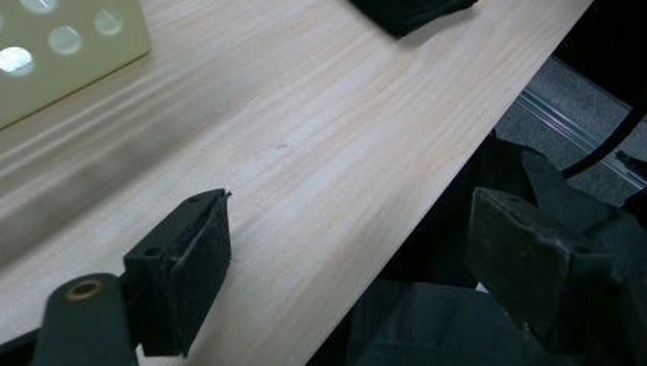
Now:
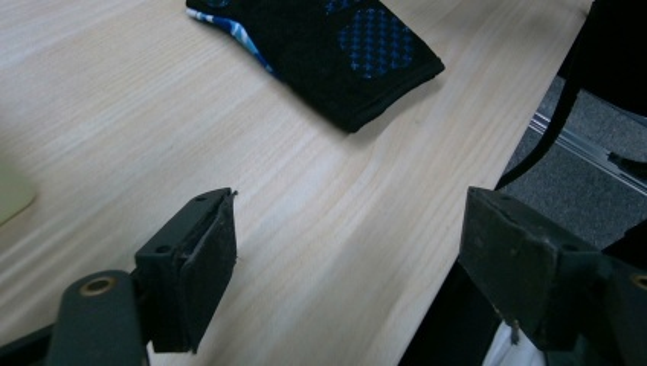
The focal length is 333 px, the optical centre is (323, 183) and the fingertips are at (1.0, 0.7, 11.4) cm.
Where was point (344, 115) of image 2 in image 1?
[397, 18]
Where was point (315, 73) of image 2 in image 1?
out of view
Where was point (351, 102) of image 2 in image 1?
[403, 7]
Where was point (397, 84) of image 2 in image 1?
[442, 1]
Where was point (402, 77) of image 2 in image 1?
out of view
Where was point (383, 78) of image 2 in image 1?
out of view
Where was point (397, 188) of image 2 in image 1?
[437, 84]
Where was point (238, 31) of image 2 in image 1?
out of view
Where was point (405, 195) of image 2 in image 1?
[444, 89]
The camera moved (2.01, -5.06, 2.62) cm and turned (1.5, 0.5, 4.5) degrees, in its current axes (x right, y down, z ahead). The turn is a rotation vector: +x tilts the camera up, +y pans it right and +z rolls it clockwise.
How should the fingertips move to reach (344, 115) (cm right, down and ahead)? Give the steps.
Same point in image 1: (397, 18)
Lens distortion: small
With the camera's turn undone = (397, 18) rotated by (-1.5, -0.5, -4.5) degrees = (380, 24)
Disparity in y = 24 − 115 = -91 px
Pixels from centre = 24 − 183 = -159 px
Depth = (focal length × move down − pixels from centre × move ahead) ÷ disparity = (333 × (-5.06) − (-159) × 2.62) ÷ (-91) = (-1684.98 − (-416.58)) ÷ (-91) = -1268.4 ÷ (-91) = 13.9 cm
Right of the camera = (x − centre x) × depth ÷ focal length = (344 − 323) × 13.9 ÷ 333 = 0.9 cm
Down from the camera = (y − centre y) × depth ÷ focal length = (115 − 183) × 13.9 ÷ 333 = -2.8 cm
From the fingertips = (right, down, depth) − fingertips = (0.9, -2.8, 13.9) − (1.0, 0.7, 11.4) = (-0.1, -3.5, 2.5) cm
Is that point where the fingertips would close? no
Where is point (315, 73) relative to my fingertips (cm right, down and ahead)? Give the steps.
Same point in image 1: out of view, so can't triangulate
Depth by eye ≈ 14.6 cm
Right of the camera = (x − centre x) × depth ÷ focal length = (315 − 323) × 14.6 ÷ 333 = -0.4 cm
Down from the camera = (y − centre y) × depth ÷ focal length = (73 − 183) × 14.6 ÷ 333 = -4.8 cm
From the fingertips = (right, down, depth) − fingertips = (-0.4, -4.8, 14.6) − (1.0, 0.7, 11.4) = (-1.4, -5.5, 3.2) cm
Is that point where the fingertips would close? no
